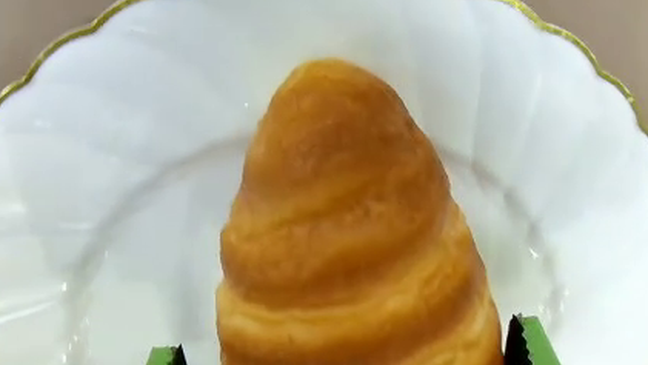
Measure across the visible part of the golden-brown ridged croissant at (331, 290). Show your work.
Actual size ≈ 5.9 cm
Edge pixels: (217, 299), (485, 279)
Apparent size = sqrt((485 - 217)^2 + (299 - 279)^2) = 269 px
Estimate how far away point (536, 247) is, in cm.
13.9
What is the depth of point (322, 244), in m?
0.103
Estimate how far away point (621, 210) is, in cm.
13.2
